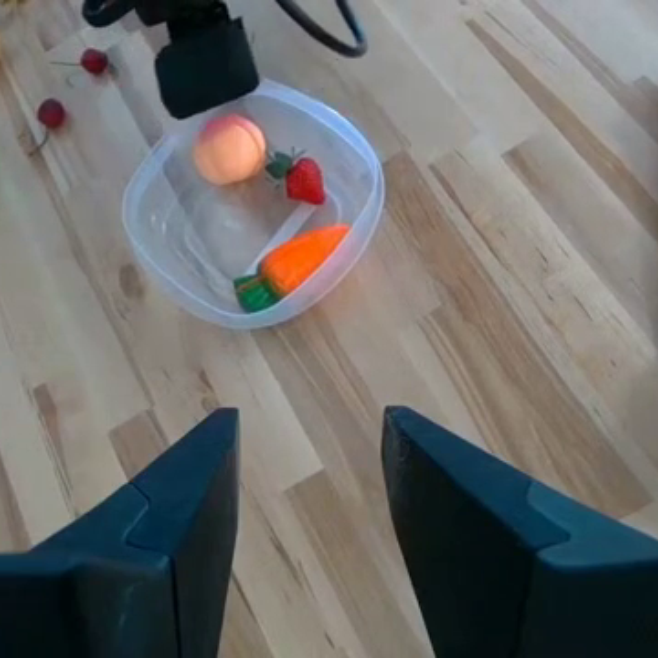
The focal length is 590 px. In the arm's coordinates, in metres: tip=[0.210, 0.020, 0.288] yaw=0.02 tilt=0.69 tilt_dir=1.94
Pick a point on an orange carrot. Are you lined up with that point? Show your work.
Orange carrot: at (295, 260)
Spot straight below the gripper: (402, 486)
Error right in the picture ≈ -0.062 m
Error up in the picture ≈ 0.150 m
Picture right, in the arm's axes = (cos(yaw), sin(yaw)) = (cos(0.02), sin(0.02)) = (1.000, 0.020)
Picture up, in the arm's axes = (-sin(yaw), cos(yaw)) = (-0.020, 1.000)
Move = error right × picture right + error up × picture up = -0.062 × (1.000, 0.020) + 0.150 × (-0.020, 1.000) = (-0.065, 0.149) m
Target = tip + move = (0.210, 0.020) + (-0.065, 0.149) = (0.145, 0.169) m
Distance to move = √((-0.065)² + 0.149²) = 0.163 m
Lined up (within 0.02 m)? 0.163 ≥ 0.02, so no
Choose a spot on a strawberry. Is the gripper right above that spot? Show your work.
Strawberry: at (304, 178)
Spot straight below the gripper: (402, 486)
Error right in the picture ≈ -0.057 m
Error up in the picture ≈ 0.221 m
Picture right, in the arm's axes = (cos(yaw), sin(yaw)) = (cos(0.02), sin(0.02)) = (1.000, 0.020)
Picture up, in the arm's axes = (-sin(yaw), cos(yaw)) = (-0.020, 1.000)
Move = error right × picture right + error up × picture up = -0.057 × (1.000, 0.020) + 0.221 × (-0.020, 1.000) = (-0.061, 0.220) m
Target = tip + move = (0.210, 0.020) + (-0.061, 0.220) = (0.149, 0.240) m
Distance to move = √((-0.061)² + 0.220²) = 0.228 m
Lined up (within 0.02 m)? 0.228 ≥ 0.02, so no
